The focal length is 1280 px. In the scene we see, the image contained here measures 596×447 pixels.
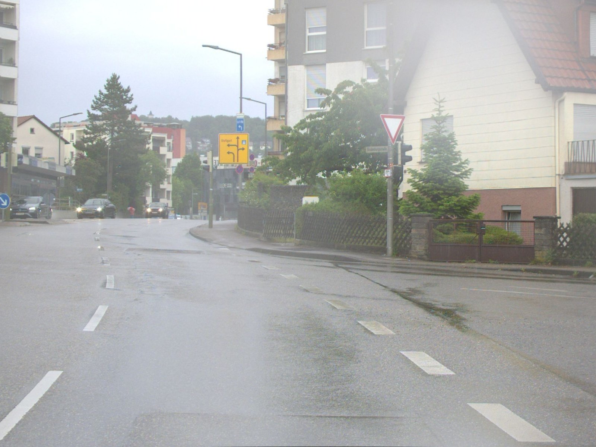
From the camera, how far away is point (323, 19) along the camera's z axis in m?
64.7

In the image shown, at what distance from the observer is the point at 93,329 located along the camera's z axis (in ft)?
45.3

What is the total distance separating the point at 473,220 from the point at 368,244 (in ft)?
11.7

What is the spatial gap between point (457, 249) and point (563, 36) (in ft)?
23.0

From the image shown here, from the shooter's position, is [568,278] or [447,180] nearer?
[568,278]

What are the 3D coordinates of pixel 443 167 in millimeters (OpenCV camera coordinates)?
(3623, -1380, 31833)

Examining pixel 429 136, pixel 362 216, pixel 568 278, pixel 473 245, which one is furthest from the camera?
pixel 429 136

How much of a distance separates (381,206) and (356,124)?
6.41 metres

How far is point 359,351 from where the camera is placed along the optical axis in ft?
41.8

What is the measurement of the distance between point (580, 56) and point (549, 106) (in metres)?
1.53

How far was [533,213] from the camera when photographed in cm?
3361

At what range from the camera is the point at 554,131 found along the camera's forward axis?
108 ft

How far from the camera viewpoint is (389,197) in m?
36.5

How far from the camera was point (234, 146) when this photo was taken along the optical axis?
205 ft

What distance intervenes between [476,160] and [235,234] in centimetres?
903

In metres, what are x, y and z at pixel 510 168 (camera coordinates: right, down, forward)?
(5.77, -1.48, 34.61)

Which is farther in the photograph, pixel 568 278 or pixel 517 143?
pixel 517 143

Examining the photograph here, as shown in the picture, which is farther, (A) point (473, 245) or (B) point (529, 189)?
(B) point (529, 189)

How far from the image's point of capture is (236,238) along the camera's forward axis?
129 ft

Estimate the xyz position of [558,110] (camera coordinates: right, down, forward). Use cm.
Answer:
(673, -289, 3280)

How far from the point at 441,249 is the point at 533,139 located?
15.8 feet

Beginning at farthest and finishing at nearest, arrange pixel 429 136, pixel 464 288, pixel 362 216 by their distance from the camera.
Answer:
pixel 429 136, pixel 362 216, pixel 464 288

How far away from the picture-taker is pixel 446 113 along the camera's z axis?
37377 mm
